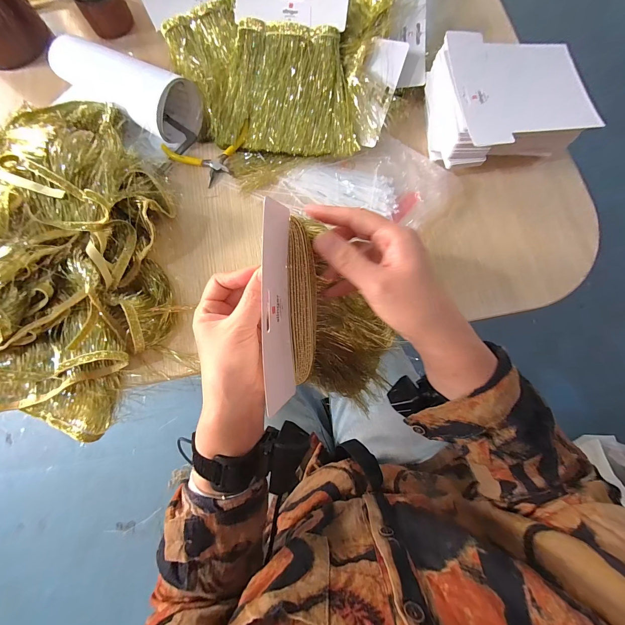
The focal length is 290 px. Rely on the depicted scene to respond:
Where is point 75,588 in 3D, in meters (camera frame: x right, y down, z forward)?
(-0.788, 0.914, 0.977)

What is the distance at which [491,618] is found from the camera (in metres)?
0.181

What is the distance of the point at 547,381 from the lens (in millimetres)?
1460

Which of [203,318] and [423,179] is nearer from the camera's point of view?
[203,318]

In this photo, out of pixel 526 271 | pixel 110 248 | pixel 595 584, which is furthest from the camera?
pixel 526 271

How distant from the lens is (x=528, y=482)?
0.875ft

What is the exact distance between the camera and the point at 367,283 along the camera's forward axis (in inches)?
8.77

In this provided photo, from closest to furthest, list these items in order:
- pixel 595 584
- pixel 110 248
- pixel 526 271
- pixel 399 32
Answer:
1. pixel 595 584
2. pixel 110 248
3. pixel 526 271
4. pixel 399 32

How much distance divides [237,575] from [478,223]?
0.515 meters

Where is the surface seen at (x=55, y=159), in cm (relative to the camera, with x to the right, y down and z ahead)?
(-32.5, -19.4, 37.2)

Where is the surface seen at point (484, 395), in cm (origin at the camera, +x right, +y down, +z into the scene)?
(13.9, 6.7, 23.7)

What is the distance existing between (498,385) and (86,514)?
4.540ft

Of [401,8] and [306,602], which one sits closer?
[306,602]

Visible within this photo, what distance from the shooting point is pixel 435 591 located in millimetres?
206

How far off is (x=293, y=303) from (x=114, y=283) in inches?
9.98

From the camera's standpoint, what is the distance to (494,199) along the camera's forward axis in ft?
1.438

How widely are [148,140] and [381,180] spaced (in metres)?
0.358

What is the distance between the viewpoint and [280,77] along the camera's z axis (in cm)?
43.4

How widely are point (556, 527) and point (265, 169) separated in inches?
20.18

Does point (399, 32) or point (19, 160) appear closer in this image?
point (19, 160)

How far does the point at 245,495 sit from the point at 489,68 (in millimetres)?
624

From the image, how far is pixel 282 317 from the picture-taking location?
0.836ft

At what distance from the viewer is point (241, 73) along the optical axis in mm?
437
